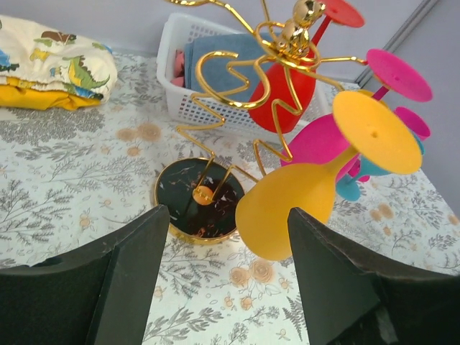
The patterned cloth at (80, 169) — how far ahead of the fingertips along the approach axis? 8.0 in in the pointing direction.
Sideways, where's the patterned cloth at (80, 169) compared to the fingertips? 9.0 in left to line up with the patterned cloth at (80, 169).
